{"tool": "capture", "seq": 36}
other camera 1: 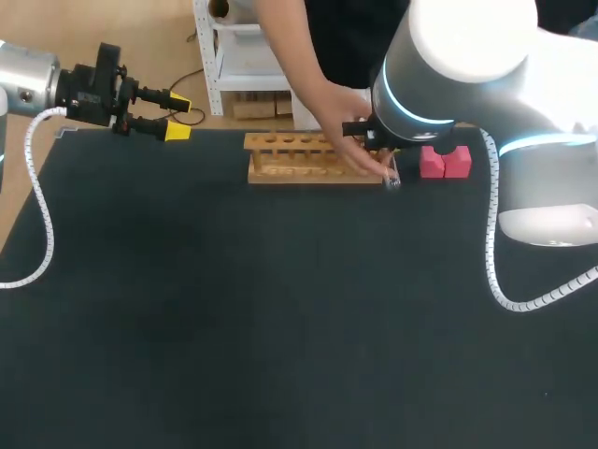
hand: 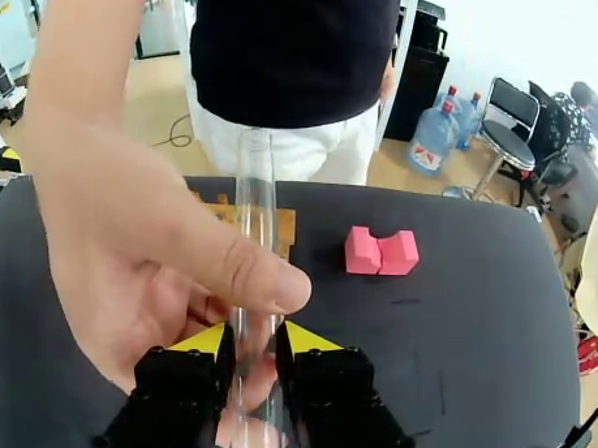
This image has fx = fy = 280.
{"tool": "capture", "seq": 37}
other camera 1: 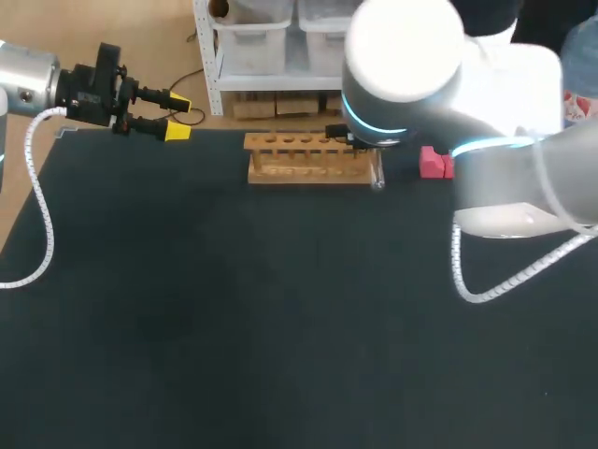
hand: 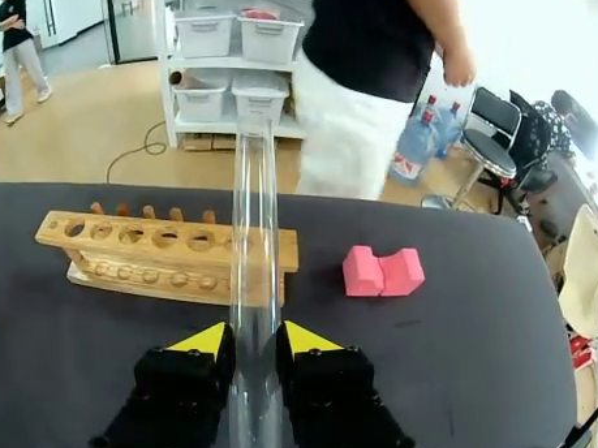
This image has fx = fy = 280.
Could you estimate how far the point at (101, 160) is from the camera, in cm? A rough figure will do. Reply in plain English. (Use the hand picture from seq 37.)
Depth: 138 cm.
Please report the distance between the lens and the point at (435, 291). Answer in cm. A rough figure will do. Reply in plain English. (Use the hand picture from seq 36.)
Depth: 32 cm.
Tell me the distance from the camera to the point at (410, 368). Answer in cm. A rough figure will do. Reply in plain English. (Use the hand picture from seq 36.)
26 cm.
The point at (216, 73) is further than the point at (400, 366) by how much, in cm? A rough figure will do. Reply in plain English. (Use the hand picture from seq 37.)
118 cm more distance.
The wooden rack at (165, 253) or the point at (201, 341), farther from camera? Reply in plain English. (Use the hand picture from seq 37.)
Probably the wooden rack at (165, 253).
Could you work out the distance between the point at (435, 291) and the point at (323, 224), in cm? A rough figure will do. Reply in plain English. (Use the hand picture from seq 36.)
It's about 18 cm.
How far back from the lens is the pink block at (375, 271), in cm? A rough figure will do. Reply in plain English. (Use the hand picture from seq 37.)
The pink block at (375, 271) sits about 28 cm away.
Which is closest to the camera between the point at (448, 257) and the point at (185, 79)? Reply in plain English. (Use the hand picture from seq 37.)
The point at (448, 257) is nearer the lens.
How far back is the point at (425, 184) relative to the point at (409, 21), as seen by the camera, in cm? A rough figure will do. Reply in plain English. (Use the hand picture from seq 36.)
It's 59 cm farther away.
